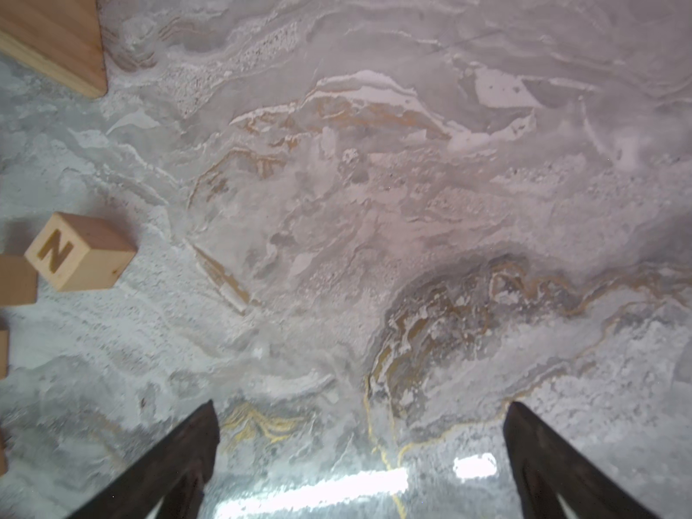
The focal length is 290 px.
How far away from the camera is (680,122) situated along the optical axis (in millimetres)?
141

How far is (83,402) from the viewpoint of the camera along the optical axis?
19.1 cm

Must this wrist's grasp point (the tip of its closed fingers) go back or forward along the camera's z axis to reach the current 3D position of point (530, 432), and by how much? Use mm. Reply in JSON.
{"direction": "back", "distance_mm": 18}

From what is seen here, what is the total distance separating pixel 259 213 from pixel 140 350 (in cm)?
10.9

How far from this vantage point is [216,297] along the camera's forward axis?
17.9 centimetres

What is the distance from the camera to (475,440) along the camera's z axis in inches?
5.98

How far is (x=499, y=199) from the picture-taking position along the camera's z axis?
15.4 centimetres

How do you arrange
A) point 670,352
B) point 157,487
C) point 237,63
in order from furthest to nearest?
point 237,63
point 670,352
point 157,487

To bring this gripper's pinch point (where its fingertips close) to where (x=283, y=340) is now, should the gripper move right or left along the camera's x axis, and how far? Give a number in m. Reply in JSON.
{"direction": "left", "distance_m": 0.040}

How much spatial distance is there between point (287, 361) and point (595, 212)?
0.182 m

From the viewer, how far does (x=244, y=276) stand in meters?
0.177

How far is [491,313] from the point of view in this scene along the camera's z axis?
153 millimetres

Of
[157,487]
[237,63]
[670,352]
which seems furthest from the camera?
[237,63]

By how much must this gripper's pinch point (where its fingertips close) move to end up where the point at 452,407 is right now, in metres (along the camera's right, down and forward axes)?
(0.053, 0.024, 0.058)

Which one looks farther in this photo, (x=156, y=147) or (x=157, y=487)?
(x=156, y=147)

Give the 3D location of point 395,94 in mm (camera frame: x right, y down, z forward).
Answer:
(29, -89, 166)

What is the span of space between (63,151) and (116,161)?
4.1 cm

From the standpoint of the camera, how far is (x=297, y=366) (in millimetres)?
169

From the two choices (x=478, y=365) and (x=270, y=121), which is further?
(x=270, y=121)

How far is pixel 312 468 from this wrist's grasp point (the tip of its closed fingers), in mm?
94

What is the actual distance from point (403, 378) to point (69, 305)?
0.215 m

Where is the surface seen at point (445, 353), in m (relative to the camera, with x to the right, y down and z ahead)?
(0.054, 0.047, 0.156)

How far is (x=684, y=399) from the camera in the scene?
0.449 ft

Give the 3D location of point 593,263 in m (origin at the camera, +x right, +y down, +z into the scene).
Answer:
(0.128, 0.002, 0.145)

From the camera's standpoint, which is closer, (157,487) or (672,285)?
(157,487)

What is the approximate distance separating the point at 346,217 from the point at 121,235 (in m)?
0.145

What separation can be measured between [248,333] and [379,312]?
7.8 centimetres
